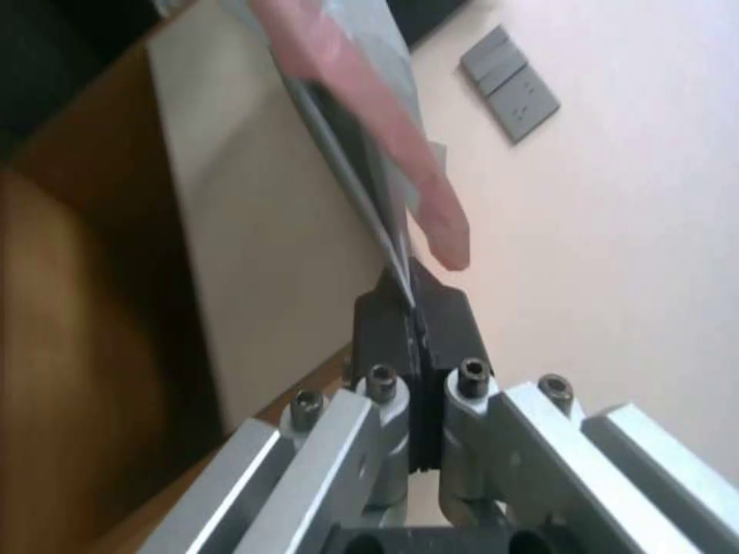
<question>Distance of the surface at x=285, y=120 from the lens?</question>
<answer>Approx. 0.341 meters.</answer>
<question>Estimate the distance between the camera and the surface at x=332, y=376.</question>
<answer>Approx. 0.257 meters.</answer>
<question>Need depth of the surface at x=556, y=251 from the camera.</question>
<answer>Approx. 0.569 meters.</answer>
